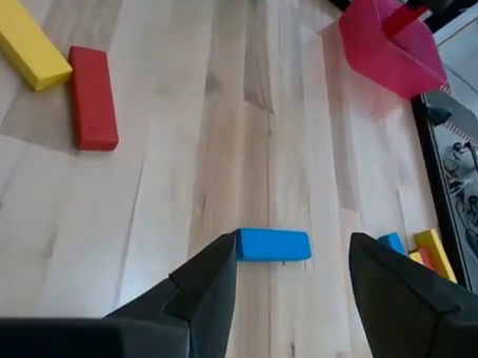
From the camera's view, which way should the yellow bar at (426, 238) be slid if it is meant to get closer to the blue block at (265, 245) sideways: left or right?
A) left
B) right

A

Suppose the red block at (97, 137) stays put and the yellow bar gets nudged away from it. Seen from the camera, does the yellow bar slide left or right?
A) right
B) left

A

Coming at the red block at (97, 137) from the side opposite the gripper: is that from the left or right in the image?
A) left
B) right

A

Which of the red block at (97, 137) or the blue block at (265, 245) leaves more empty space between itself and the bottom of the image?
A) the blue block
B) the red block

B

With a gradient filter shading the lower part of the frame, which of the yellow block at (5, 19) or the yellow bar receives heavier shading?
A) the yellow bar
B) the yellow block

A

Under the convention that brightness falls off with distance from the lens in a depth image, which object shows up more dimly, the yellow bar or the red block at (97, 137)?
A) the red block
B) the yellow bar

B

